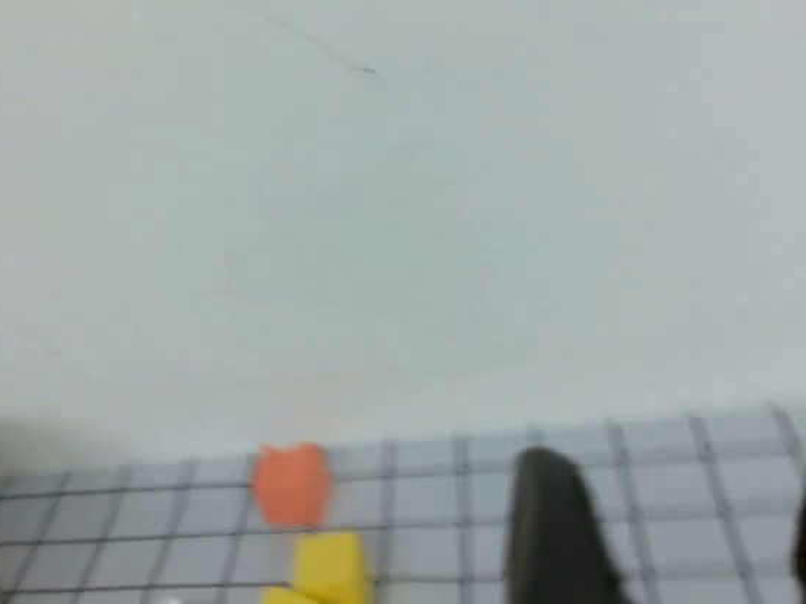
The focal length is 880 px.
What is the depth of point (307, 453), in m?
0.590
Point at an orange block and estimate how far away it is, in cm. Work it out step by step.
Pixel: (290, 476)
Endpoints: (290, 449), (293, 525)
Size in the image = √((293 - 290)² + (525 - 449)²) = 76 px
True size ≈ 4.9 cm
Depth = focal length · true size / size in the image = 880 · 4.9 / 76 = 56.7 cm
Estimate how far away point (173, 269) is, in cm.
55.4
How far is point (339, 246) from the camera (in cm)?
53.2
